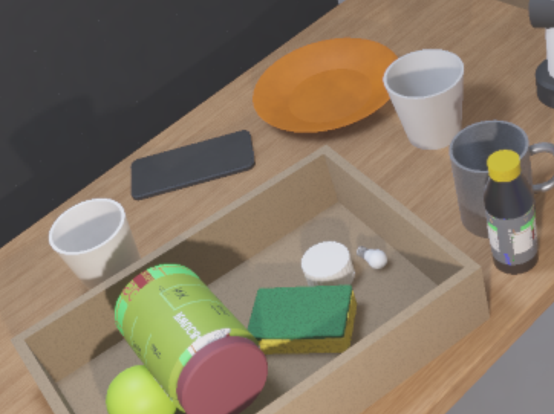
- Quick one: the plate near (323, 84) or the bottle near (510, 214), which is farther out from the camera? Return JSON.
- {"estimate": "plate"}
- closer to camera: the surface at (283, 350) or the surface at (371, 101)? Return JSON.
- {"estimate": "surface at (283, 350)"}
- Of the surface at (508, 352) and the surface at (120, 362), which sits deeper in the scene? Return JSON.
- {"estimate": "surface at (508, 352)"}
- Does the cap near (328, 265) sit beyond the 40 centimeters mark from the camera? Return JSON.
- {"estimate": true}
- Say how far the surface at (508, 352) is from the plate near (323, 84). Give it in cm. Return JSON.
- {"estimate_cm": 86.1}
